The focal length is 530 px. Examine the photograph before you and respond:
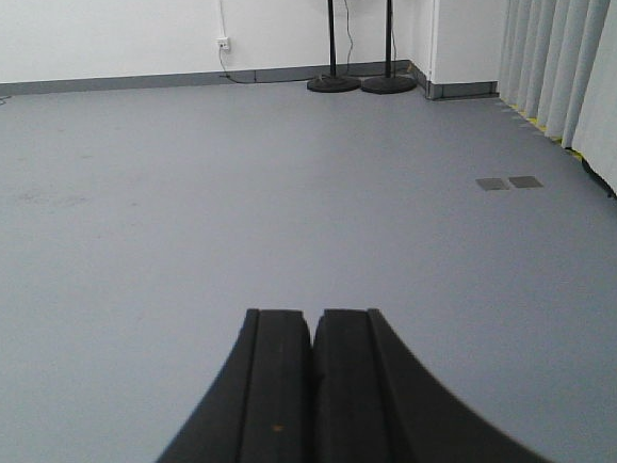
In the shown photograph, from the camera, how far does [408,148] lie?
8.429ft

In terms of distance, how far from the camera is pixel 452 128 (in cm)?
277.0

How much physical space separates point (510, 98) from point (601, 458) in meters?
2.255

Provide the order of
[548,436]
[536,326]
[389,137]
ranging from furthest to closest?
[389,137] → [536,326] → [548,436]

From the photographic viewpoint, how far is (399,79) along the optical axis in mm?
3546

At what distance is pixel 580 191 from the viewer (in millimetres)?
2085

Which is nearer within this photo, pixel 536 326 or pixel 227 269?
pixel 536 326

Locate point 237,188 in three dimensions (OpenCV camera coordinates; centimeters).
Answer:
(-31.1, -18.9, 230.9)

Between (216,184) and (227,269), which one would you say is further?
(216,184)

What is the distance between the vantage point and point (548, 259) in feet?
5.598

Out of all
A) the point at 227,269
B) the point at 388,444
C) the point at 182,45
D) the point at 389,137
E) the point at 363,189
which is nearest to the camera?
the point at 388,444

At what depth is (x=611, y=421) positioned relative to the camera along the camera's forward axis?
1182mm

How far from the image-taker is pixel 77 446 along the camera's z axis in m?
1.206

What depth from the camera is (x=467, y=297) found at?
1569mm

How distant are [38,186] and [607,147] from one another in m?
2.422

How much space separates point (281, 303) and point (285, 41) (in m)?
2.674

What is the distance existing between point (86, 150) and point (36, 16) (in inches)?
60.17

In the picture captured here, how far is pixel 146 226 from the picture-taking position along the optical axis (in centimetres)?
205.5

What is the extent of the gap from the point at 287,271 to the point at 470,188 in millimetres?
909

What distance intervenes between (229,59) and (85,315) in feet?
8.720

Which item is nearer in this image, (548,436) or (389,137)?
(548,436)

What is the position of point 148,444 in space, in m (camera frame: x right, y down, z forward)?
(-0.351, 0.467, 1.201)

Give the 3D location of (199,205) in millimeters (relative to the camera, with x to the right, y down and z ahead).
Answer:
(-448, -108, 2189)
